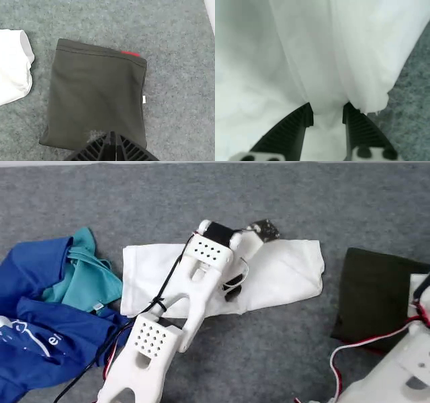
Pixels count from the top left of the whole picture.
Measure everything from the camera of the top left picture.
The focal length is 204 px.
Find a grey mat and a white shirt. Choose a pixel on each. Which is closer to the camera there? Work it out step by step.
Grey mat: at (184, 108), depth ≈ 42.1 cm
White shirt: at (3, 68), depth ≈ 31.1 cm
Depths: 31.1 < 42.1
Answer: white shirt
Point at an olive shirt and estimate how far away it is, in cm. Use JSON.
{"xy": [98, 99], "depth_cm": 31.2}
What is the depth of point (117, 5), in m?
0.411
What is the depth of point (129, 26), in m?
0.411
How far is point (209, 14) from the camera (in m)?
0.502
